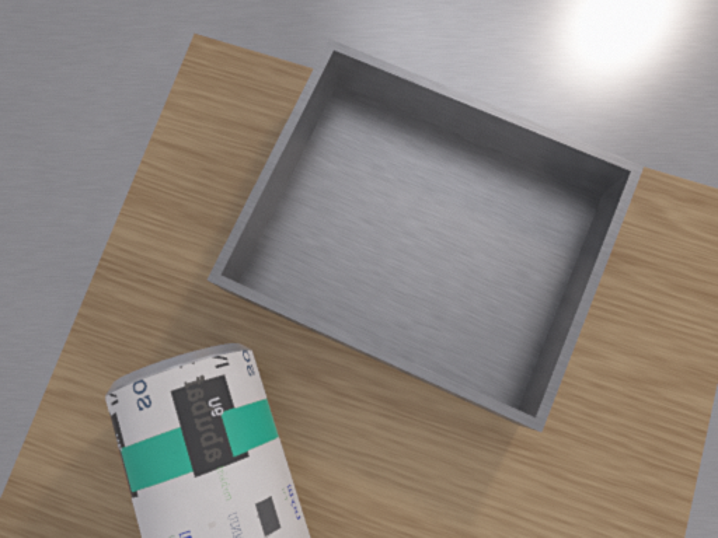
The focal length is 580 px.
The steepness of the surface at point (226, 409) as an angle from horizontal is 39 deg.
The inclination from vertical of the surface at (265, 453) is 28 deg.
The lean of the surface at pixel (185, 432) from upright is 81 deg.
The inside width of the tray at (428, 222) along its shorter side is 12 centimeters.
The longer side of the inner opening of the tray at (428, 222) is 16 centimeters.
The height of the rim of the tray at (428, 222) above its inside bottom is 3 centimeters.
